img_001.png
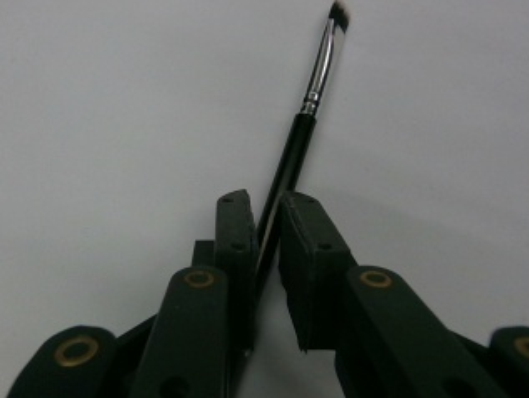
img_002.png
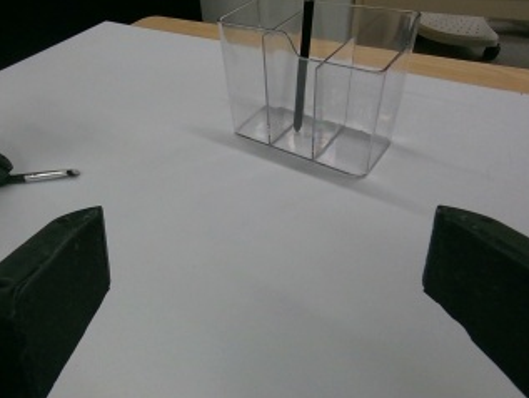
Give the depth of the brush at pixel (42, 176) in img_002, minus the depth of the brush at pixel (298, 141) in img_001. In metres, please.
0.18 metres
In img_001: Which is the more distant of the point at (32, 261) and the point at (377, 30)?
the point at (377, 30)
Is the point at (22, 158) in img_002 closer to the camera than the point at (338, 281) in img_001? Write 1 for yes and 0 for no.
0
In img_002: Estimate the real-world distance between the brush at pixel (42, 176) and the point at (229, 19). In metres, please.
0.21 metres
